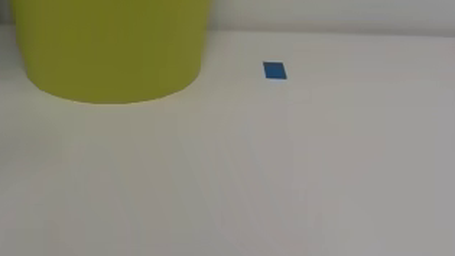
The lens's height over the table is 21 cm.
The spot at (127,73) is 3 cm above the table.
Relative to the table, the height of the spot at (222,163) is 0 cm.
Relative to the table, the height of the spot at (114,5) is 8 cm.
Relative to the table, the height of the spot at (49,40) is 5 cm.
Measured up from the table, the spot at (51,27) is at 6 cm.
